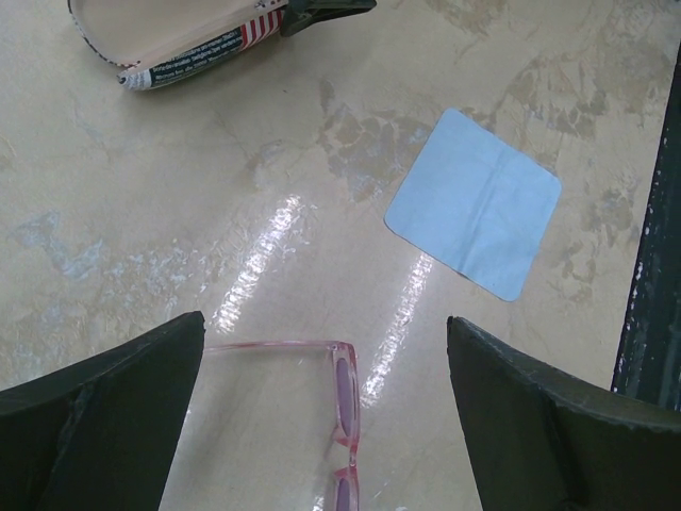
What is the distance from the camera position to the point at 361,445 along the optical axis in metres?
0.29

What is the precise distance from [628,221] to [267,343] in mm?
360

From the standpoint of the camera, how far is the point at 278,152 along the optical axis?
0.34 meters

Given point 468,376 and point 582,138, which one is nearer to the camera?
point 468,376

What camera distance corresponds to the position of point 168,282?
11.52 inches

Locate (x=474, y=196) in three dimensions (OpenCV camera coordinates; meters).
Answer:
(0.112, -0.055, 0.367)

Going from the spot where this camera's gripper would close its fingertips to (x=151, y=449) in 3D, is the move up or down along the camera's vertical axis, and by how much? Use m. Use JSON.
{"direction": "down", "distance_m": 0.026}

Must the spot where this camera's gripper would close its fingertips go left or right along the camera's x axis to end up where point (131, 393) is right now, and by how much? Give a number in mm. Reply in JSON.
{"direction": "left", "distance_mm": 43}

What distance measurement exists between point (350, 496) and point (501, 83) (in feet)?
1.28

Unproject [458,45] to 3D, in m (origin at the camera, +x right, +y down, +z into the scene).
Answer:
(0.110, -0.212, 0.408)

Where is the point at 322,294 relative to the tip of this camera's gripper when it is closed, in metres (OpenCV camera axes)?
(-0.010, 0.002, 0.167)

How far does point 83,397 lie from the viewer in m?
0.08

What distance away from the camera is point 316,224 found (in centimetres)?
32.8

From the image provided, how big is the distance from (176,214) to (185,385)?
0.669ft

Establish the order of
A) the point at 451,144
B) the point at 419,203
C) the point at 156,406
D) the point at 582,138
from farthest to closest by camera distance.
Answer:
the point at 582,138, the point at 451,144, the point at 419,203, the point at 156,406

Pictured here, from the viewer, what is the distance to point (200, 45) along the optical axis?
0.29 meters

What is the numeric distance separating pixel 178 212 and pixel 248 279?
7.2 cm

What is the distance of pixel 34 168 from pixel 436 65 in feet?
1.14

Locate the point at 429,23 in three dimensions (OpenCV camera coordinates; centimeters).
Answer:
(8.1, -23.2, 40.7)

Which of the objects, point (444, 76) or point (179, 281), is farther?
point (444, 76)

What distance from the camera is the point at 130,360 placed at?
9.8 centimetres

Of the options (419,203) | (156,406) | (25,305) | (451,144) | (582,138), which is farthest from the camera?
(582,138)

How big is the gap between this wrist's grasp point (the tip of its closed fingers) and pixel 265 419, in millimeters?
168

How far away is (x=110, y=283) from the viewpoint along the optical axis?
28.4 cm

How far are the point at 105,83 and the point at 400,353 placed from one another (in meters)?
0.31

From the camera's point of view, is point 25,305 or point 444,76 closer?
point 25,305

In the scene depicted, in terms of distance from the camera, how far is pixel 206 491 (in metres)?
0.27
